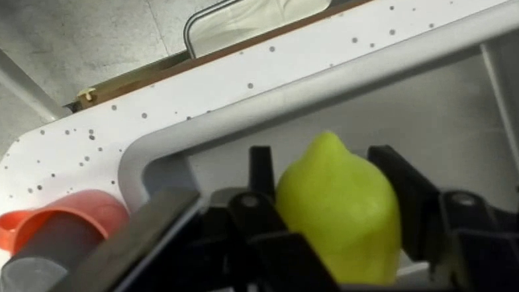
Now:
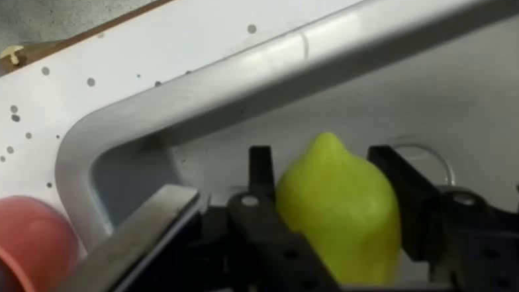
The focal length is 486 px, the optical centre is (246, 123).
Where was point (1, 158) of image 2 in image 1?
[80, 164]
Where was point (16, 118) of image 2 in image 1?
[92, 138]
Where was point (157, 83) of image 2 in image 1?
[188, 117]
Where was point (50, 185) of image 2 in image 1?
[113, 182]
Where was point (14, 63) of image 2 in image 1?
[88, 99]
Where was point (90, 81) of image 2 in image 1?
[144, 115]
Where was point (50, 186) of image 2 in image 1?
[113, 183]
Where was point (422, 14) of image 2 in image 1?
[355, 81]
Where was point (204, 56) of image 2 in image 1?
[220, 101]
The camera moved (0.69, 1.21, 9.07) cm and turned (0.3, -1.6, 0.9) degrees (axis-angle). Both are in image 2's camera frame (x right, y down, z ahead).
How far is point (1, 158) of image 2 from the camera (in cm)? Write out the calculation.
Same point in image 1: (80, 164)
Lens distortion: small
Without the rotation = (80, 164) rotated by (-0.3, 1.6, -0.9) degrees = (96, 169)
Disparity in x = 96 - 1 = 95 px
Pixels from centre = 96 - 246 = -150 px
Depth = (focal length * move right - pixels from centre * move ahead) / disparity = (486 * 0.69 - (-150) * 9.07) / 95 = (335.34 - (-1360.5)) / 95 = 1695.84 / 95 = 17.9 cm
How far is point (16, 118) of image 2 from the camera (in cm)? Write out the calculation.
Same point in image 1: (92, 138)
Lens distortion: small
Without the rotation = (92, 138) rotated by (-0.3, 1.6, -0.9) degrees = (107, 143)
Disparity in x = 107 - 16 = 91 px
Pixels from centre = 107 - 246 = -139 px
Depth = (focal length * move right - pixels from centre * move ahead) / disparity = (486 * 0.69 - (-139) * 9.07) / 91 = (335.34 - (-1260.73)) / 91 = 1596.07 / 91 = 17.5 cm
